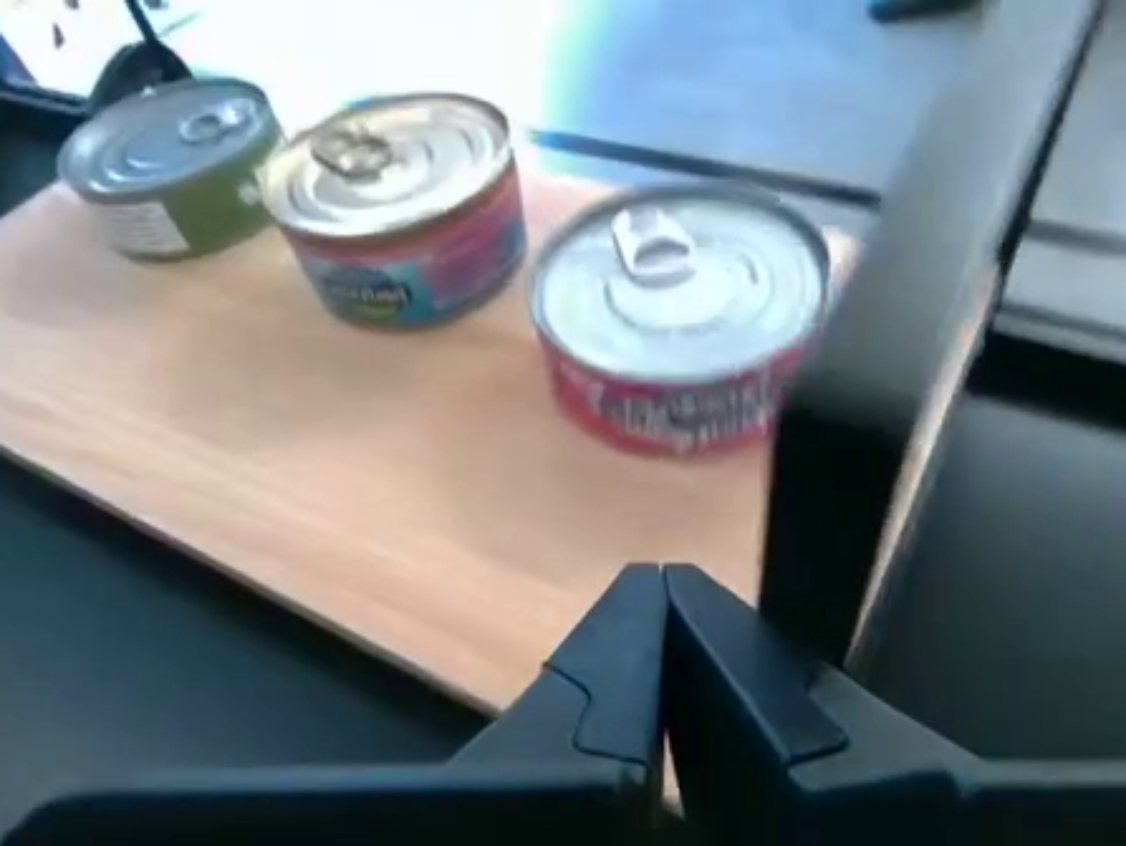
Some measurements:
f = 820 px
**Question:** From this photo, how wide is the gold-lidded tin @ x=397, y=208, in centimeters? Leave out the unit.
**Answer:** 7.6

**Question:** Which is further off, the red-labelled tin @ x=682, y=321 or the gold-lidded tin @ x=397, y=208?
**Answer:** gold-lidded tin

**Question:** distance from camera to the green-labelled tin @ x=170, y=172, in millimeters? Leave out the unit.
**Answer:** 303

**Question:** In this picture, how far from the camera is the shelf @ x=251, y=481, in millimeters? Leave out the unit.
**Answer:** 246

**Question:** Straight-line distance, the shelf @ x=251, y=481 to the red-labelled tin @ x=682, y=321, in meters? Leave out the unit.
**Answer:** 0.137

